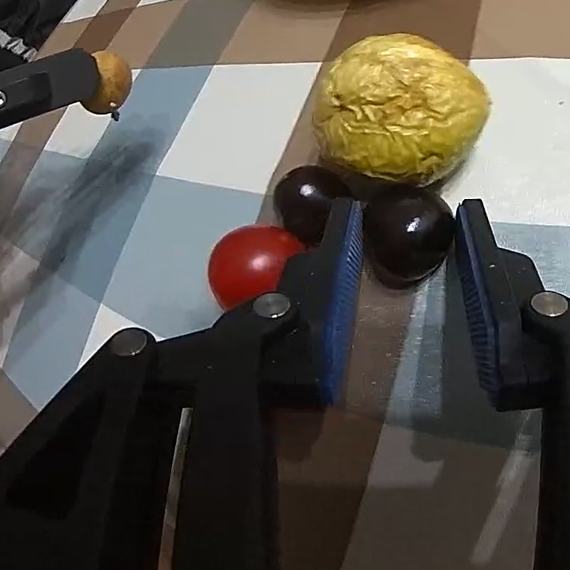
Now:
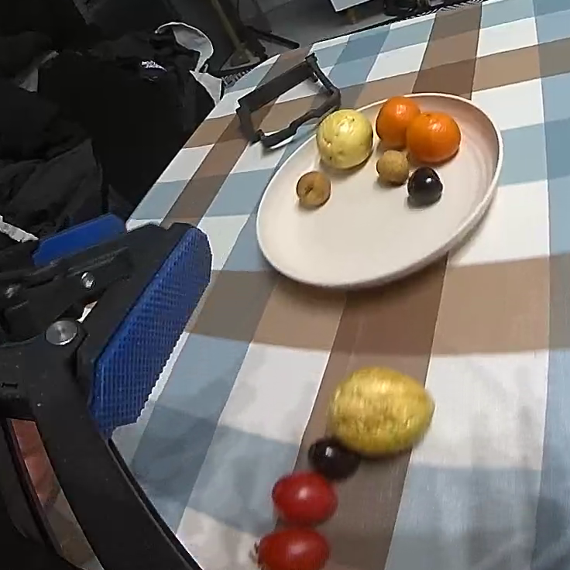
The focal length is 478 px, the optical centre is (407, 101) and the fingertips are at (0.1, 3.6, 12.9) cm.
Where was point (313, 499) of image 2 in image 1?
[272, 271]
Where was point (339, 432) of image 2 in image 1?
[333, 129]
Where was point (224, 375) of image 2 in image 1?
[175, 108]
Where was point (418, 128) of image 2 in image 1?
out of view
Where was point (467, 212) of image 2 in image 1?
out of view
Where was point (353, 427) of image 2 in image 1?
[358, 114]
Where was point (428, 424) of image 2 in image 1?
[478, 135]
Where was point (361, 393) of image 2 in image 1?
[376, 56]
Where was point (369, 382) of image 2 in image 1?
[390, 45]
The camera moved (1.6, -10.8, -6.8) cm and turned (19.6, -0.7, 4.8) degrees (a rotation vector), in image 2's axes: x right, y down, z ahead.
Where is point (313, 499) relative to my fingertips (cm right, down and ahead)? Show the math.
In image 1: (272, 271)
Lens distortion: too large to triangulate
Estimated depth ~ 17.6 cm
Right of the camera ~ -4.8 cm
Down from the camera ~ 20.3 cm
From the fingertips = (right, down, depth) - fingertips = (-4.8, 20.3, 17.6) - (0.1, 3.6, 12.9) = (-4.9, 16.7, 4.7) cm
Between the fingers? no
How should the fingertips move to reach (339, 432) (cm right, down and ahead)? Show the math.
In image 1: (333, 129)
Lens distortion: too large to triangulate
Estimated depth ~ 19.8 cm
Right of the camera ~ -3.5 cm
Down from the camera ~ 16.8 cm
From the fingertips = (right, down, depth) - fingertips = (-3.5, 16.8, 19.8) - (0.1, 3.6, 12.9) = (-3.6, 13.2, 6.9) cm
Between the fingers? no
